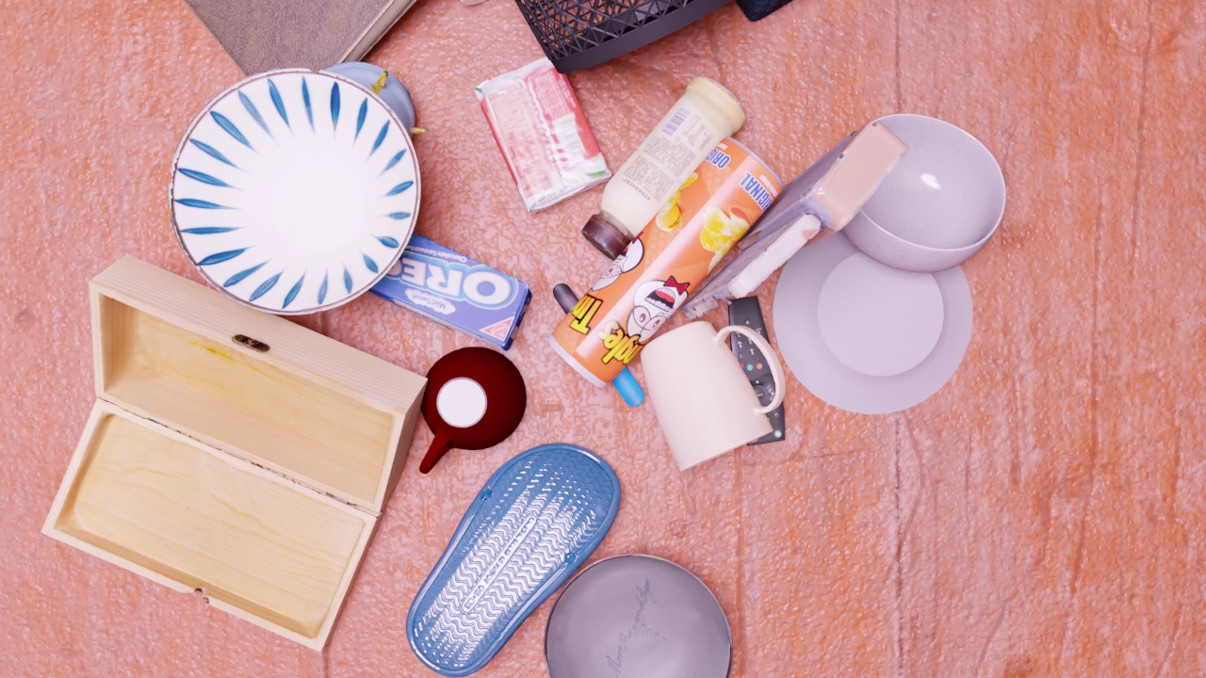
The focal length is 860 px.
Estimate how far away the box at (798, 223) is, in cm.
63.4
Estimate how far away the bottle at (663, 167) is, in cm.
71.3
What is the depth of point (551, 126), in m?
0.704
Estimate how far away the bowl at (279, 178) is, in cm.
64.2
